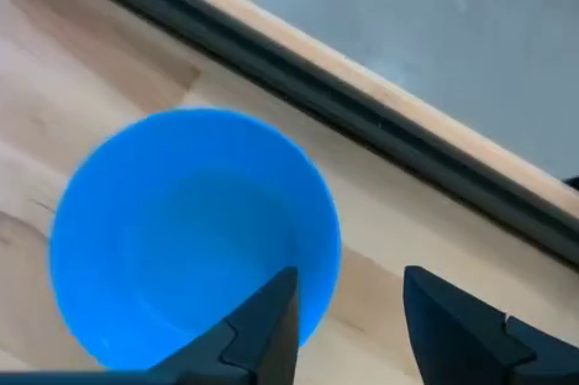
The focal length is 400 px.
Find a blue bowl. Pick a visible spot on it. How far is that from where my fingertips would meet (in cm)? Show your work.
Where the fingertips would meet: at (361, 288), depth ≈ 10.9 cm
Blue bowl: at (196, 209), depth ≈ 21.0 cm
Ahead = object depth − fingertip depth = 21.0 − 10.9 = 10.1 cm
Right of the fingertips ≈ -7.6 cm
Down from the fingertips ≈ -2.4 cm
Total distance = √(ahead² + right² + down²) = √(10.1² + (-7.6)² + (-2.4)²) = 12.9 cm
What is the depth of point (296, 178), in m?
0.187
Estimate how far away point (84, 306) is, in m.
0.168
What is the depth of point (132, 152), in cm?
17.6
